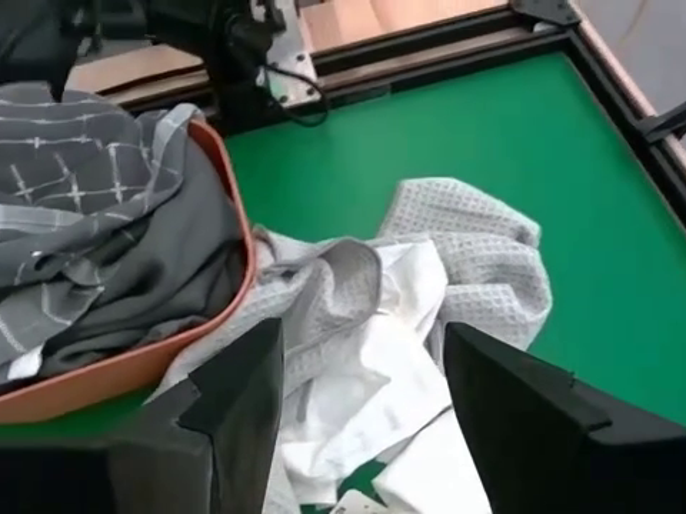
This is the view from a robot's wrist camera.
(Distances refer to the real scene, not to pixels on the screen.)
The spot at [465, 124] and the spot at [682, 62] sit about 62.9 inches from each other.
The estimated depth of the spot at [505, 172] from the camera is 18.3 inches.
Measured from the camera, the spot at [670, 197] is 17.2 inches away.
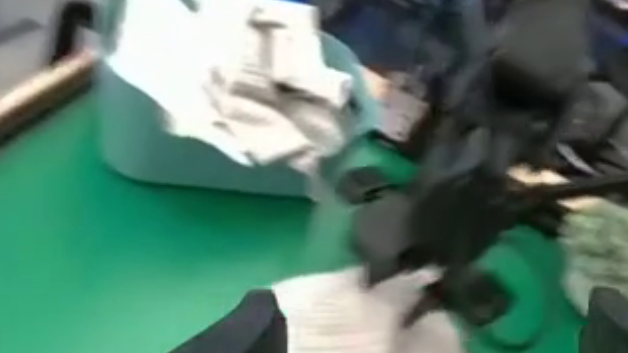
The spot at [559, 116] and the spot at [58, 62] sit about 23.4 inches from each other.
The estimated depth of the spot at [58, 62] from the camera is 31.0 inches.
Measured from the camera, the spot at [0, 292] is 19.9 inches away.
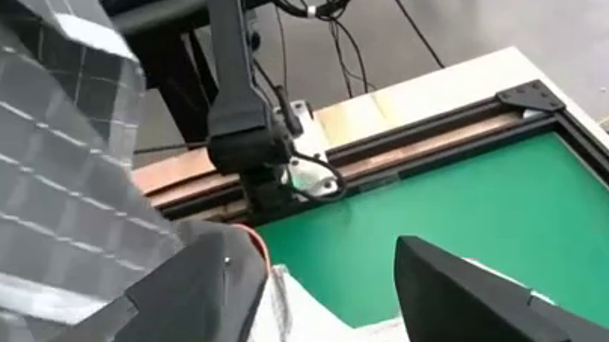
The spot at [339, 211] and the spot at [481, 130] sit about 8.4 inches from each other.
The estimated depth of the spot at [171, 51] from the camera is 32.3 inches.
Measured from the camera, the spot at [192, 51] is 33.0 inches away.
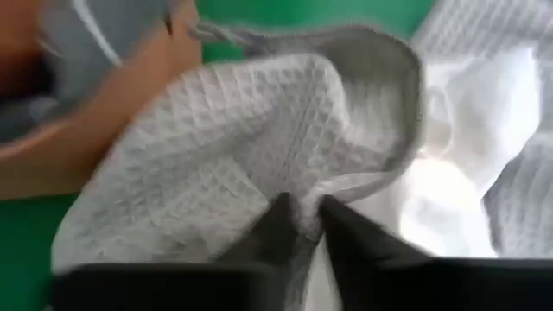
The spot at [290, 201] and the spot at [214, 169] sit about 1.8 inches from each other.
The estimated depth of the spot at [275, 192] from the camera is 4.9 inches.
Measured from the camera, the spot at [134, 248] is 4.2 inches away.
